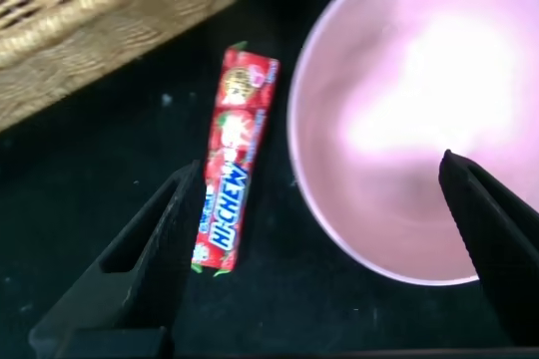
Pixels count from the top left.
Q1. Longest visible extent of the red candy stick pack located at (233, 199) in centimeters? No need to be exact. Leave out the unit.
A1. 12

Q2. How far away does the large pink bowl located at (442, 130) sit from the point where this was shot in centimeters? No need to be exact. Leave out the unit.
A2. 20

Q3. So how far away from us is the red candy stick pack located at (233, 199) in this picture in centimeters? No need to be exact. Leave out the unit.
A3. 18

